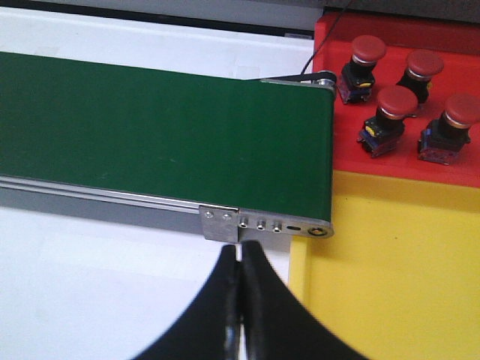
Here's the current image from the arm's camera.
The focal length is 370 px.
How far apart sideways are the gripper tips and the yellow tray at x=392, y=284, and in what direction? right by 0.138 meters
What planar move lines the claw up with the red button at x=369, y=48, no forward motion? right by 0.139 meters; up by 0.054 meters
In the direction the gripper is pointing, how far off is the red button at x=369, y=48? around 0.332 meters
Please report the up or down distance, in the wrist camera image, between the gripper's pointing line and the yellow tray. down by 0.147 meters
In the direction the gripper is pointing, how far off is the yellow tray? around 0.188 meters
